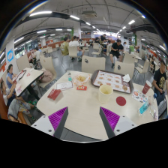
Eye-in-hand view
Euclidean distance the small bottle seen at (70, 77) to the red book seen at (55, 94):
23 cm.
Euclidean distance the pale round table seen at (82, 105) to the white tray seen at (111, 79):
39 cm.
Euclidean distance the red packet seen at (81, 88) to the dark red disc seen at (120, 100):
35 cm.
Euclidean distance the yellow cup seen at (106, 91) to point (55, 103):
39 cm.
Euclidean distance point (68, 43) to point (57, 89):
248 cm.
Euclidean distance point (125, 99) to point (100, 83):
27 cm.
